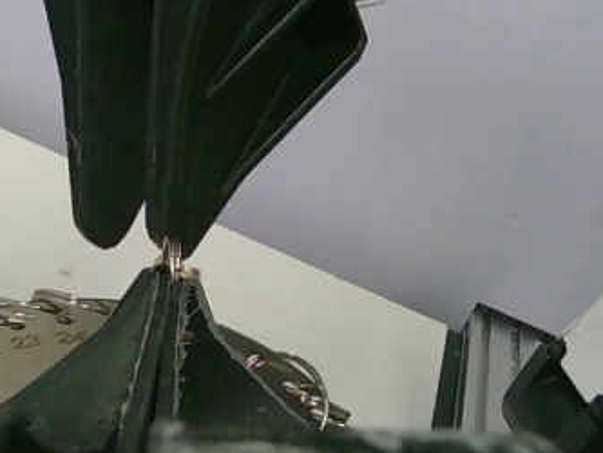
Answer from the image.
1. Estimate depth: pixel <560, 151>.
26.8 in
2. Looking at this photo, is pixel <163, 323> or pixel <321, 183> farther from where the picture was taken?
pixel <321, 183>
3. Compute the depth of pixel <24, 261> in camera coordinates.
22.5 in
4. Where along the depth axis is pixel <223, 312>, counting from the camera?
24.0 in
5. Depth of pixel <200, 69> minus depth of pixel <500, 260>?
-22.7 in
